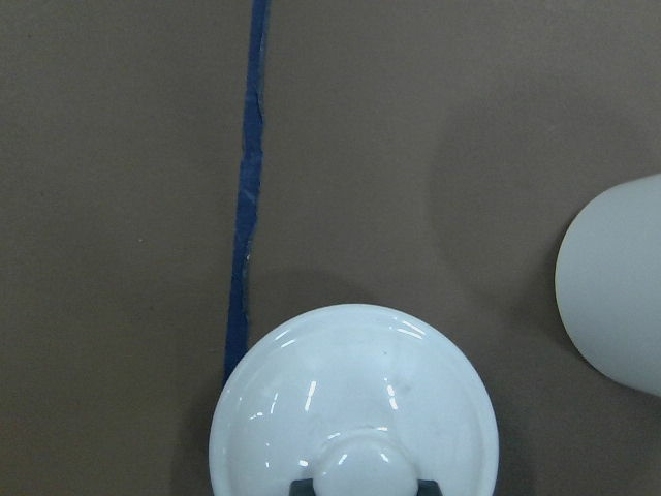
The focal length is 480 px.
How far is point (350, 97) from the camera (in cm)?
21.9
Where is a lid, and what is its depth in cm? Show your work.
Pixel: (354, 403)
Opposite edges: (219, 399), (490, 399)
Span in pixels = 490 - 219 = 271 px
True span ≈ 9.8 cm
Depth = focal length × true span / span in pixels = 480 × 9.8 / 271 = 17.4 cm
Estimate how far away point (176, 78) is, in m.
0.212
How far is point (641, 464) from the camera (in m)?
0.224
